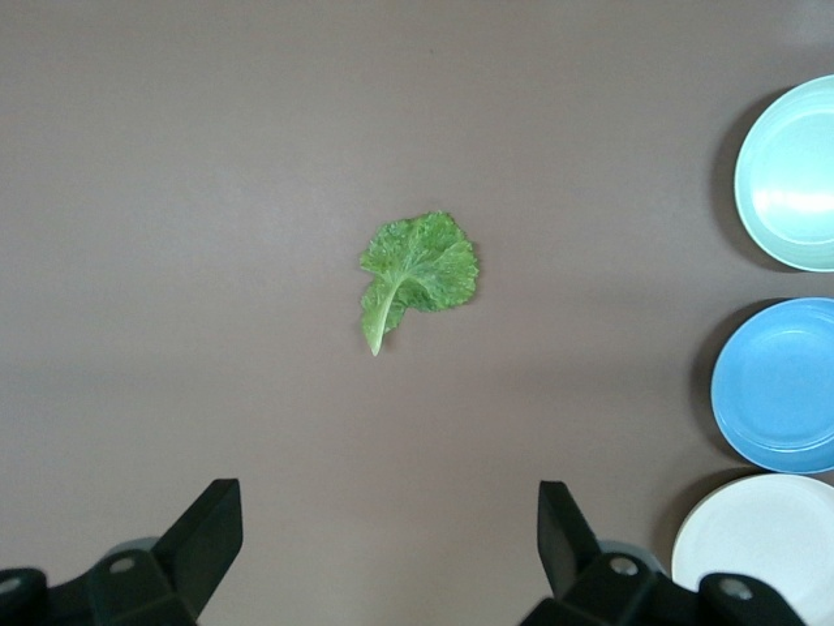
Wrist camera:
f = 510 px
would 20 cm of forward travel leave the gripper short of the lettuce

yes

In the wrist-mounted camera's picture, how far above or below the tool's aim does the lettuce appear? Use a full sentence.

In the wrist camera image, the vertical offset of the lettuce from the gripper's pointing line is 7.9 cm up.

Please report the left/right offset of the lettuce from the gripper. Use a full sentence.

The left/right gap between the gripper fingers and the lettuce measures 0.6 cm right.

